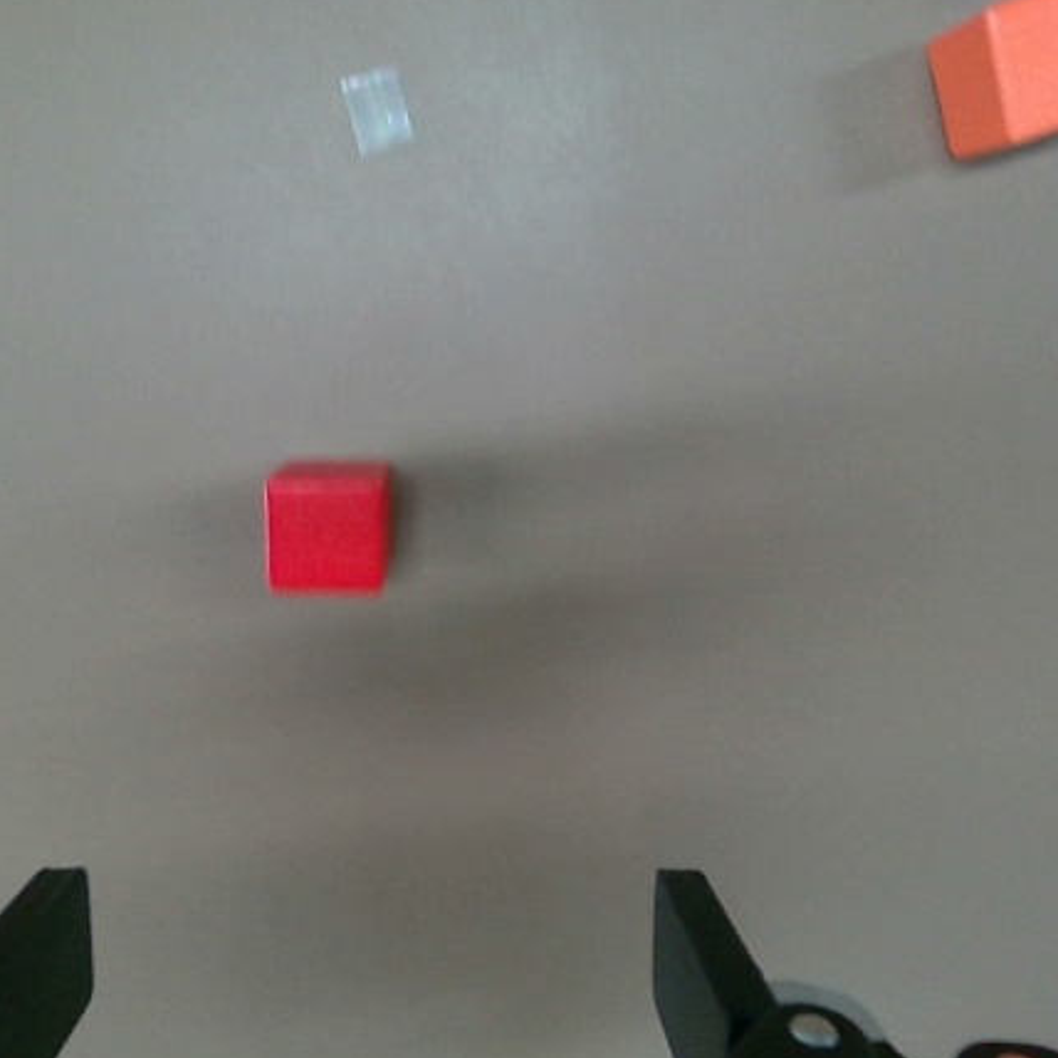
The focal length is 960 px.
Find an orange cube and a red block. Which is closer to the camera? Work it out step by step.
Orange cube: pixel (1046, 63), depth ≈ 35.0 cm
Red block: pixel (325, 505), depth ≈ 39.5 cm
Depths: 35.0 < 39.5
Answer: orange cube
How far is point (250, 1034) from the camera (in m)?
0.523
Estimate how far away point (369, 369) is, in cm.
43.4
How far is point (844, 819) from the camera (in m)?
0.478
